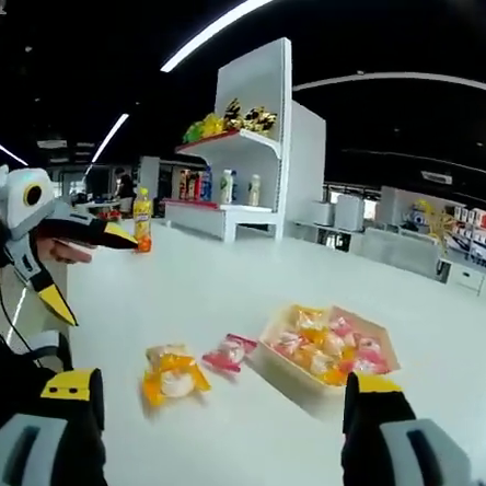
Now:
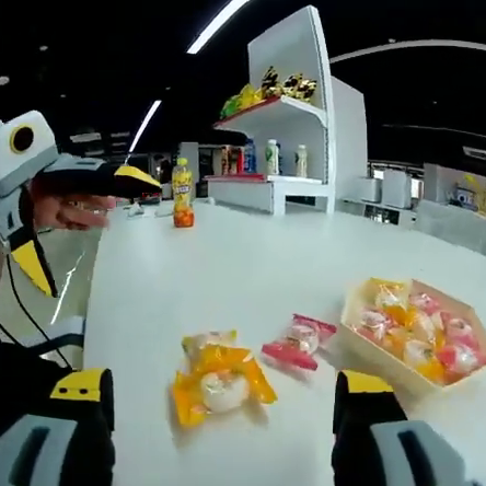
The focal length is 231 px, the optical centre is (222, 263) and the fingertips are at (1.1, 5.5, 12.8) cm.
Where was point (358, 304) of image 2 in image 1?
[281, 325]
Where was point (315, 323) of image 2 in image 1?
[242, 340]
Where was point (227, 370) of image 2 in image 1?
[177, 370]
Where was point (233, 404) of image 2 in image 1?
[183, 391]
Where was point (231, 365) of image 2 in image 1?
[181, 367]
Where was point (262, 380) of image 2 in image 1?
[201, 377]
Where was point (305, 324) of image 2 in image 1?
[234, 341]
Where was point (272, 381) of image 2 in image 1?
[208, 378]
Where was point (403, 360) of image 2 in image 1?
[307, 369]
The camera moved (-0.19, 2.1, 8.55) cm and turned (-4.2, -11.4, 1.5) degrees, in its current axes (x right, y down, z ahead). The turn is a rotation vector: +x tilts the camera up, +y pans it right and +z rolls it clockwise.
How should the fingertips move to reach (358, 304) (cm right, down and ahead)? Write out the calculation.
In image 1: (281, 325)
Lens distortion: too large to triangulate
Depth by eye ≈ 23.5 cm
Right of the camera ≈ 16.0 cm
Down from the camera ≈ 4.8 cm
Offset = (right, down, depth) − fingertips = (16.0, 4.8, 23.5) − (1.1, 5.5, 12.8) = (14.9, -0.7, 10.7) cm
Between the fingers? no
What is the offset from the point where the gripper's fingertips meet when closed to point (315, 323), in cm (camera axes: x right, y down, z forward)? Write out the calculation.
In image 1: (242, 340)
Lens distortion: too large to triangulate
Depth by eye ≈ 20.1 cm
Right of the camera ≈ 8.8 cm
Down from the camera ≈ 5.6 cm
Offset = (right, down, depth) − fingertips = (8.8, 5.6, 20.1) − (1.1, 5.5, 12.8) = (7.7, 0.1, 7.3) cm
Between the fingers? no
